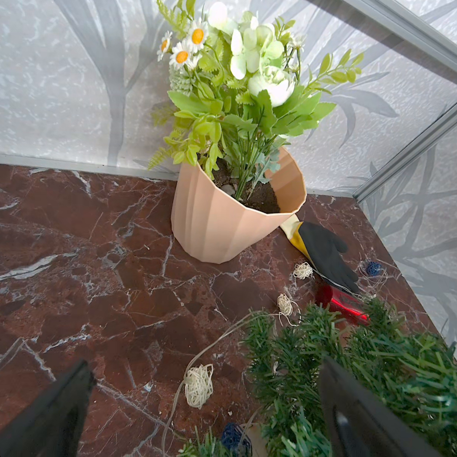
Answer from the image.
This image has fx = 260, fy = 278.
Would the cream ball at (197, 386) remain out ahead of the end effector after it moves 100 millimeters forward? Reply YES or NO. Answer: YES
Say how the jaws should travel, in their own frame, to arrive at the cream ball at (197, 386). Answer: left by 8 millimeters, down by 252 millimeters, forward by 158 millimeters
